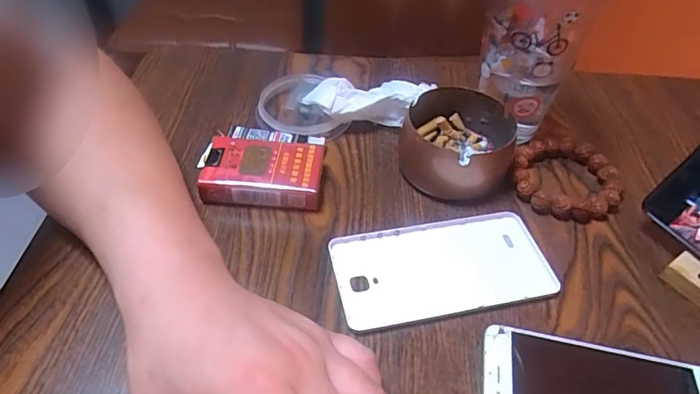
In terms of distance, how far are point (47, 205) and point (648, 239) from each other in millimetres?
424

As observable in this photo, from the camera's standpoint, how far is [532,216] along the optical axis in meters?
0.374

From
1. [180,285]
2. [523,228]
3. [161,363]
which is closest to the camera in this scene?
[161,363]

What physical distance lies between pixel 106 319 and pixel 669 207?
38.2 cm

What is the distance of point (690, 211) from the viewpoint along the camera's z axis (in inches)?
13.17

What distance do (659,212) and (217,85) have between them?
396 millimetres

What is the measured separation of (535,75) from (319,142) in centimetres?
17.6

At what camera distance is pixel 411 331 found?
0.302 metres

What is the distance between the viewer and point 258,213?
369 millimetres

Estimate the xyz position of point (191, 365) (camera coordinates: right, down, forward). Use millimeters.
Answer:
(-71, 75, 220)

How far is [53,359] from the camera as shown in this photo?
0.282 metres

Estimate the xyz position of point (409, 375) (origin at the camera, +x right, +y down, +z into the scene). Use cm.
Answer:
(3.5, 10.3, 28.5)

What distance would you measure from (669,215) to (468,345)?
6.94 inches

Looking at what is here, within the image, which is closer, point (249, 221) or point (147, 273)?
point (147, 273)

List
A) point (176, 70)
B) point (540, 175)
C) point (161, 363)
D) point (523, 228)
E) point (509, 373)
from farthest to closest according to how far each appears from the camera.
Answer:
point (176, 70)
point (540, 175)
point (523, 228)
point (509, 373)
point (161, 363)

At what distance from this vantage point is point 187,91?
1.556 ft

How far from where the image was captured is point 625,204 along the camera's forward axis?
382mm

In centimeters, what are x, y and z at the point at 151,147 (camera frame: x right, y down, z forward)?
(-13.4, -3.3, 33.1)

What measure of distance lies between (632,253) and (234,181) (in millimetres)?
292

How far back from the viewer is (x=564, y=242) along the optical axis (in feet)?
1.168

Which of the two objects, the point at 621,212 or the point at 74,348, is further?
the point at 621,212

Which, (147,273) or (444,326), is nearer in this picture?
(147,273)

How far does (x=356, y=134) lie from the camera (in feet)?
1.424
